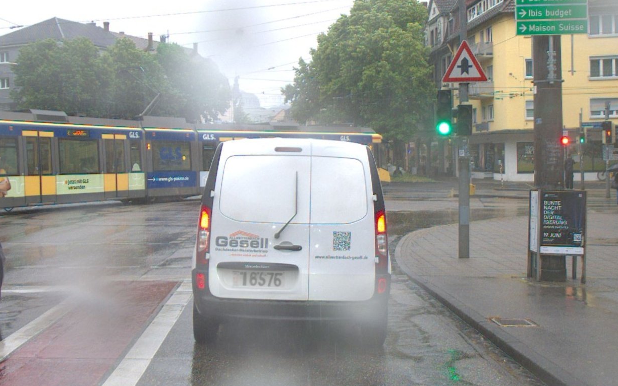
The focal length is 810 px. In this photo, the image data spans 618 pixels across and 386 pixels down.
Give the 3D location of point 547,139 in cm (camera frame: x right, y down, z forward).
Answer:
(341, -72, 1168)

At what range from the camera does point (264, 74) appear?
6759mm

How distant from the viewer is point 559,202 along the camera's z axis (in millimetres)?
11640

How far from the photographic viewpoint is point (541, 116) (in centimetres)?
1171

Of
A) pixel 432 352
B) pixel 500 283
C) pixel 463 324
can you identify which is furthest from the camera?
pixel 500 283

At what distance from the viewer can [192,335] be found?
6739 millimetres

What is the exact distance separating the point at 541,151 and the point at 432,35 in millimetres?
2286

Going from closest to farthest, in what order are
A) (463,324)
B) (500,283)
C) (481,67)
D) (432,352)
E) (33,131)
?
(432,352)
(463,324)
(500,283)
(481,67)
(33,131)

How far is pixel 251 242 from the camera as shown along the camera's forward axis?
689cm

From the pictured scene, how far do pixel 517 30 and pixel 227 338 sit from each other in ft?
21.6

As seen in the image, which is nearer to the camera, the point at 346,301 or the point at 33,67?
the point at 346,301

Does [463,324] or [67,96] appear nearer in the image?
[463,324]

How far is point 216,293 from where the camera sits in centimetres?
683

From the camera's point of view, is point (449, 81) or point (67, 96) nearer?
point (449, 81)

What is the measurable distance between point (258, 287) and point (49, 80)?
72634mm

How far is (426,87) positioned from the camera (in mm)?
65630

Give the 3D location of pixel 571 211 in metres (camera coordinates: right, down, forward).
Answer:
(3.73, 0.25, 11.66)

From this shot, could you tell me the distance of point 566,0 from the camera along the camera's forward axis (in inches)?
451

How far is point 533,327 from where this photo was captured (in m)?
7.85

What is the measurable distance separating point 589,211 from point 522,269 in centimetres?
162

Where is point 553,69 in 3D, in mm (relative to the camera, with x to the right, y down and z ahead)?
(3482, -1684, 11605)

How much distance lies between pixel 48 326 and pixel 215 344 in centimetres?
207

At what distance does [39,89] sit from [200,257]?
245ft
